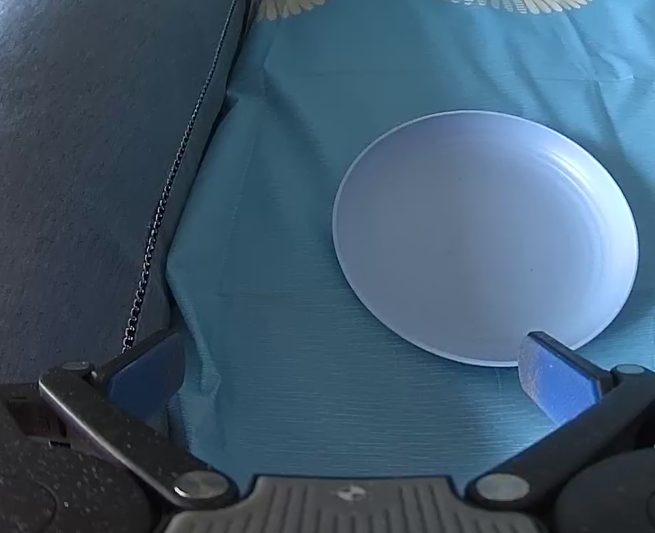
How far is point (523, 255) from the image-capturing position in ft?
1.04

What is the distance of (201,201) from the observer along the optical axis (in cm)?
36.0

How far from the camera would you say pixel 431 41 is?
45.4cm

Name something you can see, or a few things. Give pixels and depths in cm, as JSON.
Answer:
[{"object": "blue-grey sofa armrest", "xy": [45, 83], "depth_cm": 24.4}, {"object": "empty pale blue plate", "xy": [484, 235], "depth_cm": 33.0}]

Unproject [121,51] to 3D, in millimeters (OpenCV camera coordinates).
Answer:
(-138, -137, 297)

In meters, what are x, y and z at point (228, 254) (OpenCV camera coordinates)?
(-0.066, -0.007, 0.338)

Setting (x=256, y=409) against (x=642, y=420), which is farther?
(x=256, y=409)

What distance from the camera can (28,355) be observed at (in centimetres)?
19.8

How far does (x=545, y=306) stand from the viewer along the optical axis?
29.5 cm

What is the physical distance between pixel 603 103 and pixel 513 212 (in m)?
0.17

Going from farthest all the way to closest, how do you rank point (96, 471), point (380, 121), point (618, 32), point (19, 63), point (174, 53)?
point (618, 32) > point (380, 121) > point (174, 53) > point (19, 63) > point (96, 471)

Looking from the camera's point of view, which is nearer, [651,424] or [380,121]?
[651,424]

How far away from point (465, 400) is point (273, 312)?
125 millimetres

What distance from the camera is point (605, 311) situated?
10.73 inches

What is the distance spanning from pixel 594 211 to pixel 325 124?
0.22 meters

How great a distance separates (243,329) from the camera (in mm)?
306

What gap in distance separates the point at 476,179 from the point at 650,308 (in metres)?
0.15

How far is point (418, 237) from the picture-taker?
0.33 m
